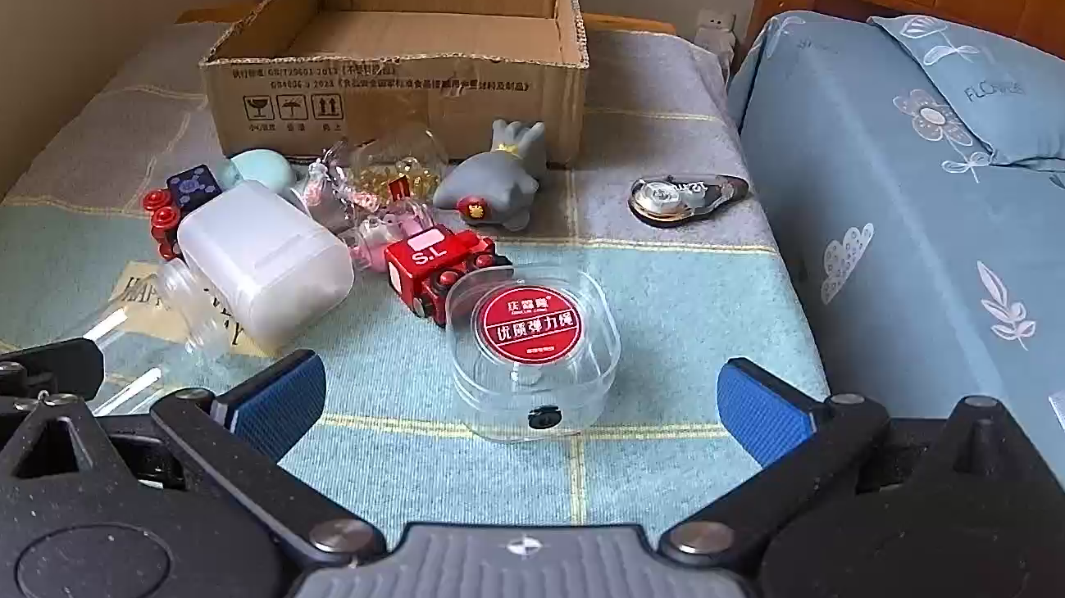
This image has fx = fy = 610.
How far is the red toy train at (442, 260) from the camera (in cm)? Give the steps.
Physical size ≈ 5.3 cm
Edges: (402, 298), (474, 231)
Apparent size = √((474 - 402)² + (298 - 231)²) = 98 px
Distance from the camera = focal length · physical size / apparent size = 610 · 5.3 / 98 = 33.0 cm
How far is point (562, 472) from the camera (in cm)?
25.2
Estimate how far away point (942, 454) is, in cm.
6.5
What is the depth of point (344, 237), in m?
0.320
